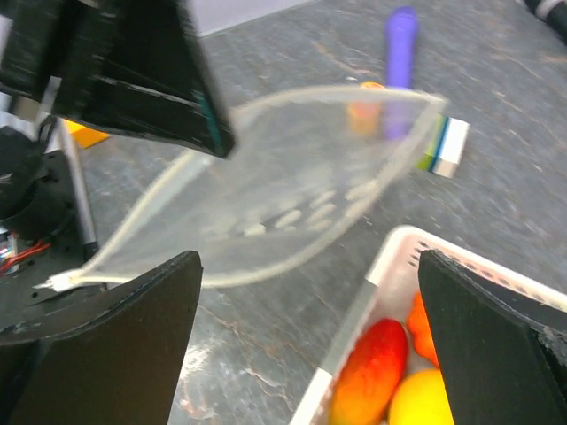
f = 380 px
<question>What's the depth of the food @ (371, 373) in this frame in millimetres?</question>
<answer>Roughly 308 mm.</answer>
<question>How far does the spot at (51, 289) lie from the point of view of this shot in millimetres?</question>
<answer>Roughly 424 mm.</answer>
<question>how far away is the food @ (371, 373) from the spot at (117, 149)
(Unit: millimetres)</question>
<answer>Roughly 416 mm.</answer>
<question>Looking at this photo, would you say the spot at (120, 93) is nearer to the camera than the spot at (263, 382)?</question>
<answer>Yes.</answer>
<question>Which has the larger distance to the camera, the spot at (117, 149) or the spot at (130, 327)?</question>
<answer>The spot at (117, 149).</answer>
